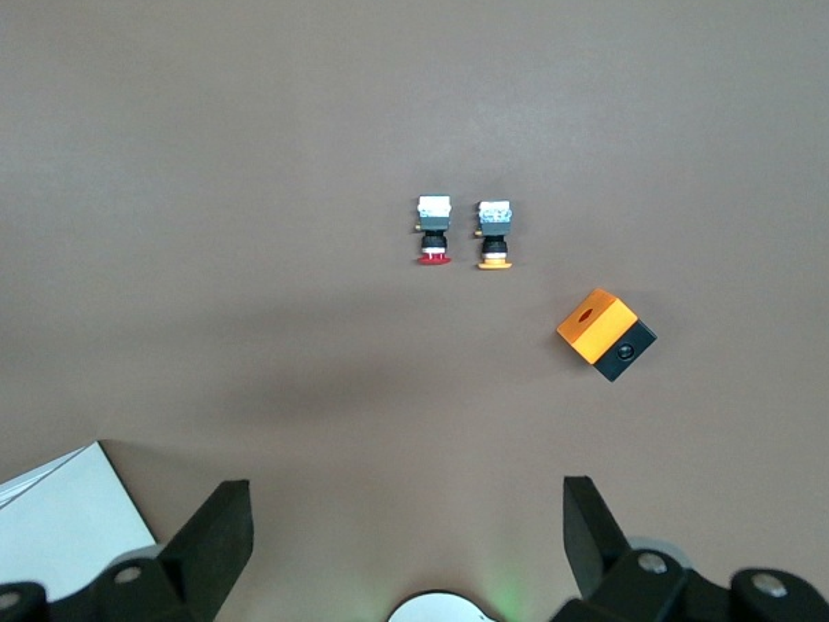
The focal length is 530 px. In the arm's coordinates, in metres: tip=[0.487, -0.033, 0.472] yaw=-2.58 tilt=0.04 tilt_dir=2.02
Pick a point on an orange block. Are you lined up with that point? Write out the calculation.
Orange block: pixel (604, 334)
Where the gripper would land: (431, 281)
Error right in the image ~ 0.187 m
Error up in the image ~ -0.049 m
Image right, in the arm's axes = (cos(yaw), sin(yaw)) = (cos(-2.58), sin(-2.58)) = (-0.846, -0.533)
Image up, in the arm's axes = (-sin(yaw), cos(yaw)) = (0.533, -0.846)
Move = error right * image right + error up * image up = 0.187 * (-0.846, -0.533) + (-0.049) * (0.533, -0.846) = (-0.184, -0.058) m
Target = tip + move = (0.487, -0.033) + (-0.184, -0.058) = (0.303, -0.091) m
Length of the move = sqrt((-0.184)**2 + (-0.058)**2) = 0.193 m
Lined up (within 0.02 m)? 0.193 >= 0.02, so no
